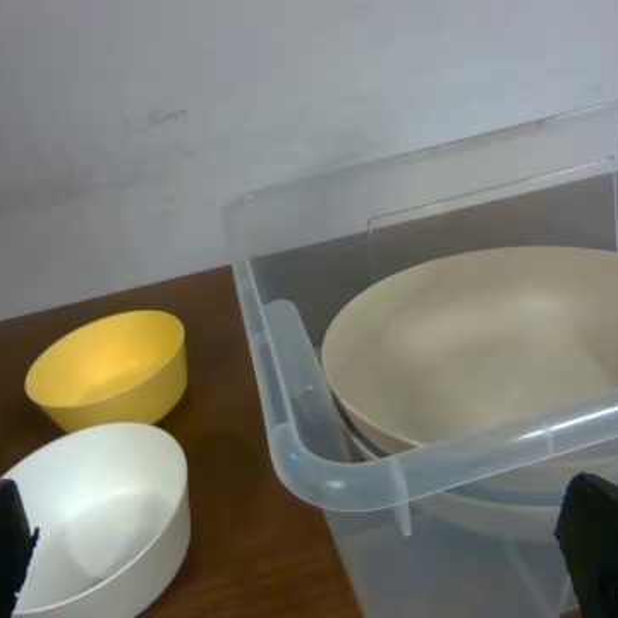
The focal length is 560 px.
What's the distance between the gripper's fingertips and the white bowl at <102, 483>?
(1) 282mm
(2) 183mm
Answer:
1
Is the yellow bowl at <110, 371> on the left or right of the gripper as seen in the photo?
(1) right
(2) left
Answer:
2
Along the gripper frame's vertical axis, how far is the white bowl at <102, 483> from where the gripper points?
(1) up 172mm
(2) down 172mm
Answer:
2
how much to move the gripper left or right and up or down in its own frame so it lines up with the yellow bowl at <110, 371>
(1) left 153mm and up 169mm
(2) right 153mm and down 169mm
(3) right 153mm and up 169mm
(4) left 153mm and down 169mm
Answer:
4
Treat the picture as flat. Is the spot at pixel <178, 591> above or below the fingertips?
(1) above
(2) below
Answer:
2
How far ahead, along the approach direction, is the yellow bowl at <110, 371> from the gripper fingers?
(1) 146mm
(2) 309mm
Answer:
2
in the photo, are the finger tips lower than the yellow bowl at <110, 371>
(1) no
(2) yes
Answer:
2
